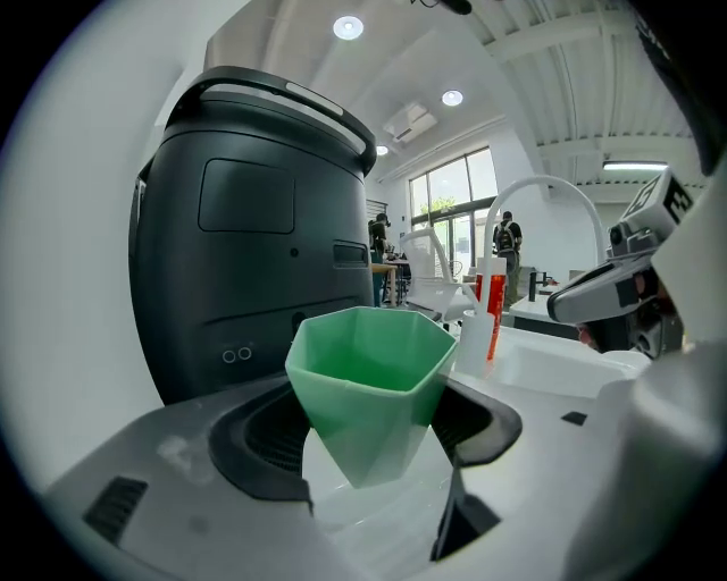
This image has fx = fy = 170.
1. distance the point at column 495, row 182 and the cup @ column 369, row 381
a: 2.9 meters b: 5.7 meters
b
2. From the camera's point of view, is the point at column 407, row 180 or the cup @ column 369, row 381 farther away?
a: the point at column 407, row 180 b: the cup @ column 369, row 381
a
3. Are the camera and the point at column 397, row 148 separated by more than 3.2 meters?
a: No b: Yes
b
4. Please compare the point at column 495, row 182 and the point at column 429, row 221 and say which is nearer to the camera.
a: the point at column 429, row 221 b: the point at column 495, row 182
b
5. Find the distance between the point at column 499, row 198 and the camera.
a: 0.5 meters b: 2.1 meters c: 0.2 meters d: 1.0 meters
c
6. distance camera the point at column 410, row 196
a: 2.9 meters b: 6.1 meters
b
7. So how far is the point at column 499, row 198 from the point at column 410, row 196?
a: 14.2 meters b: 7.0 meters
b
